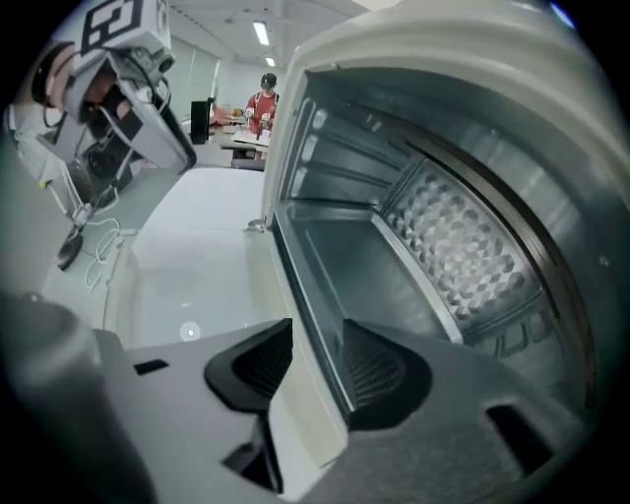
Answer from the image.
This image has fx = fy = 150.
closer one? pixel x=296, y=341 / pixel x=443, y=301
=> It looks like pixel x=296, y=341 is nearer.
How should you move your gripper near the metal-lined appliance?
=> Move slowly and keep the fingers clear of its rim and inner walls to avoid scraping them.
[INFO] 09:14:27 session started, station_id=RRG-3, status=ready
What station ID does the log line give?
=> RRG-3
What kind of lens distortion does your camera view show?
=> Strong fisheye curvature, dark corners
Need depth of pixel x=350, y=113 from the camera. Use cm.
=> Somewhere near 13.3 cm.
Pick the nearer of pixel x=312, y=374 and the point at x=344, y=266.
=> Closer: pixel x=312, y=374
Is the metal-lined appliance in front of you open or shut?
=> It is open, with its metal interior exposed.
